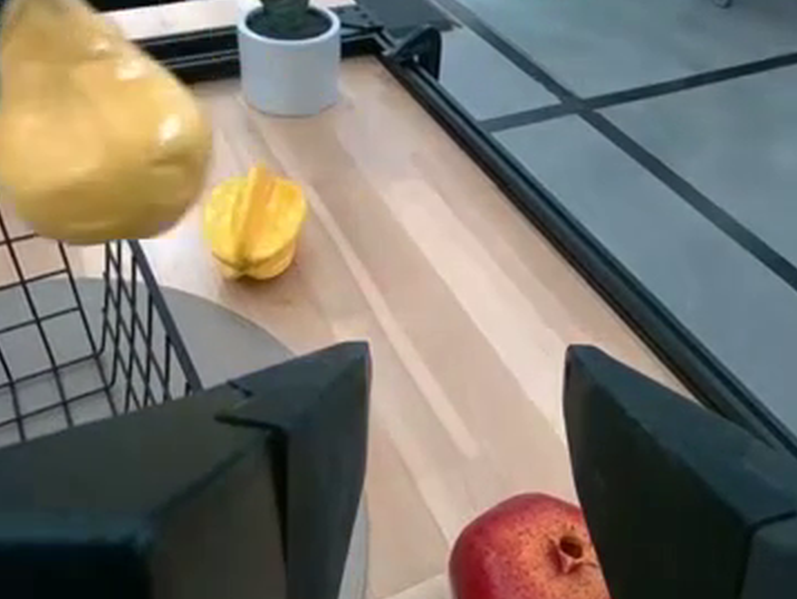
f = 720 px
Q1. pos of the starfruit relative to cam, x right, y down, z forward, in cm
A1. -9.4, -2.7, 49.2

